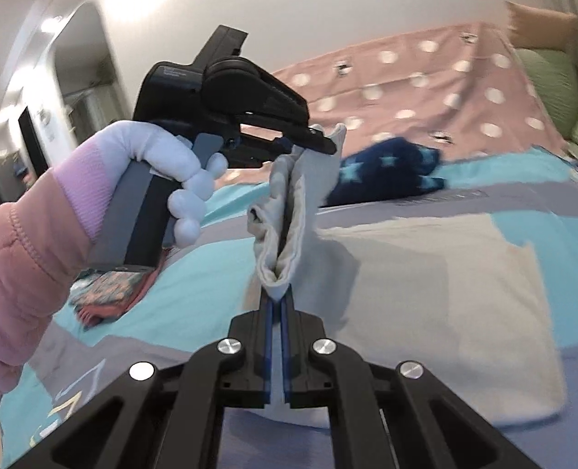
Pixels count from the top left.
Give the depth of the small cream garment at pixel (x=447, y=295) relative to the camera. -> 0.23 m
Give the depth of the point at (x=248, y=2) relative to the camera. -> 1.08 m
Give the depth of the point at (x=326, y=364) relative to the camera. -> 0.08 m
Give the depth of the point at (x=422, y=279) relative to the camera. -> 0.26 m
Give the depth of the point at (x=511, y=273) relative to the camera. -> 0.22 m
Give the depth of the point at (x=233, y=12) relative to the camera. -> 1.13 m
